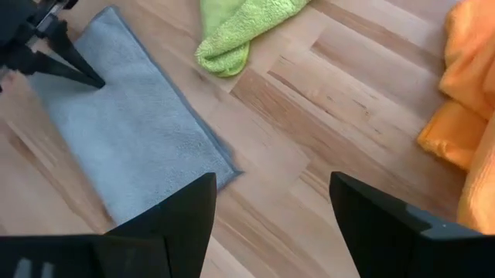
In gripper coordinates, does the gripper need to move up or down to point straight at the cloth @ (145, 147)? down
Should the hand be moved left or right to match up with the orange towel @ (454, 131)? right
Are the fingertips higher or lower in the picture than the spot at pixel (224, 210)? higher
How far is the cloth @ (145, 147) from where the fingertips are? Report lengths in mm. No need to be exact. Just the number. 233
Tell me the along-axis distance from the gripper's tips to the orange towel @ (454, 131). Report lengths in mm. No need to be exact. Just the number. 121
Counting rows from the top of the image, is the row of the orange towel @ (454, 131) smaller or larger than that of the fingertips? smaller
